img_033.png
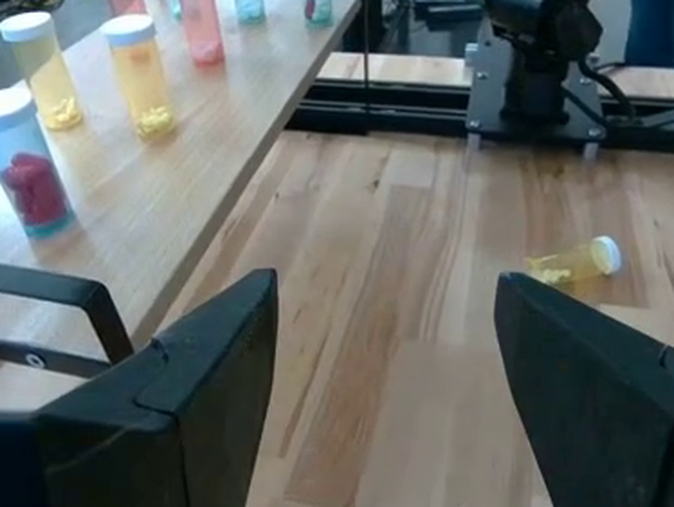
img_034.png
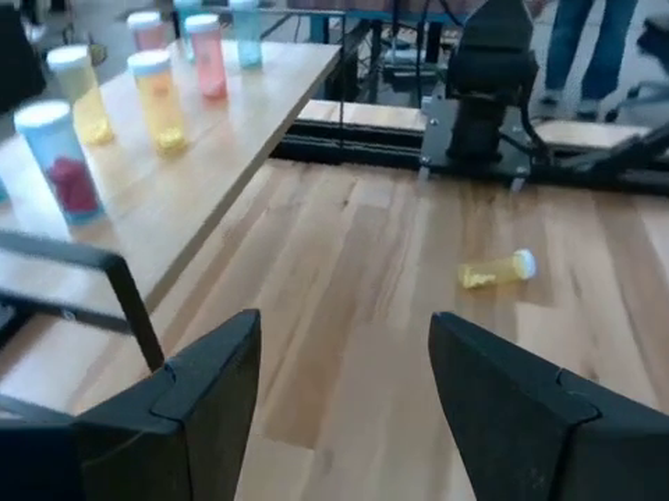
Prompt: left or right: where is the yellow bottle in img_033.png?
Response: left

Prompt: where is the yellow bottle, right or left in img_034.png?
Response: left

